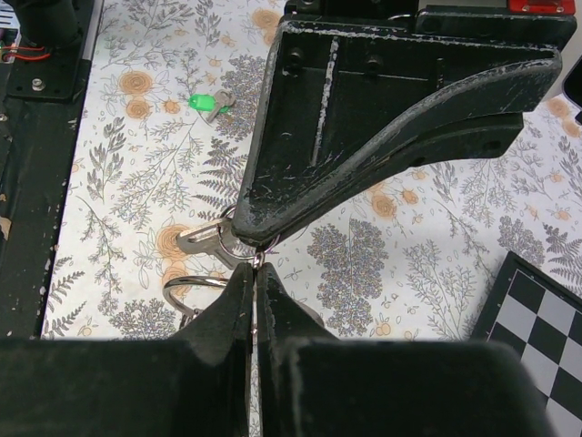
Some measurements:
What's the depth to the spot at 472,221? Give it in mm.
Its depth is about 489mm.
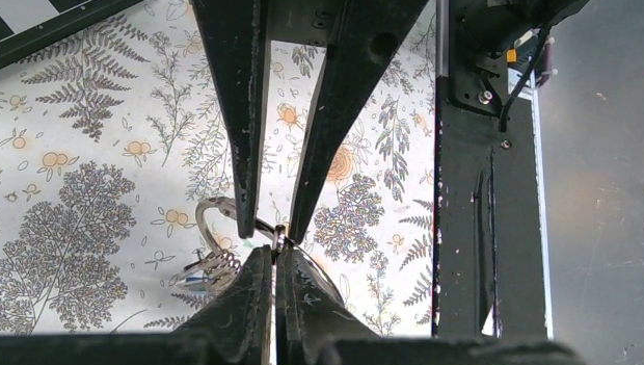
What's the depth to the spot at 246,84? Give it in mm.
Its depth is about 126mm.
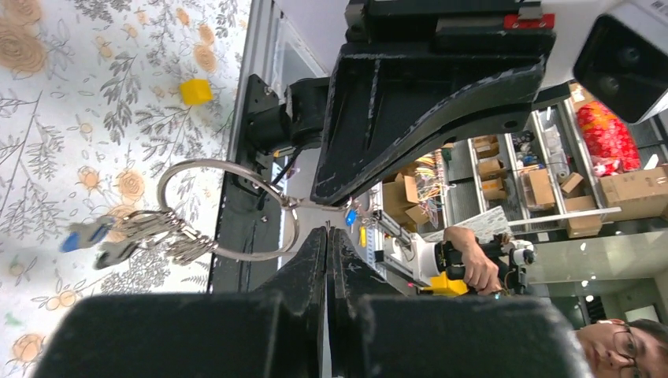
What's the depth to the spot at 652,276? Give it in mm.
Its depth is about 3665mm.
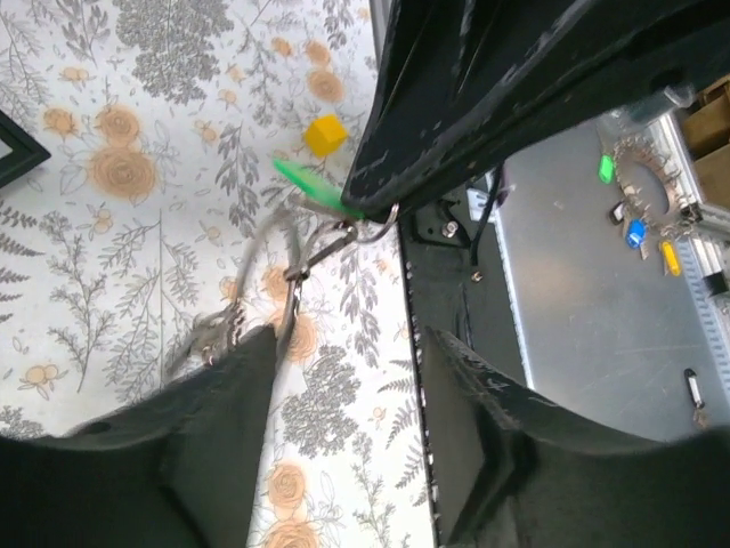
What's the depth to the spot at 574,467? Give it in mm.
Its depth is about 45mm.
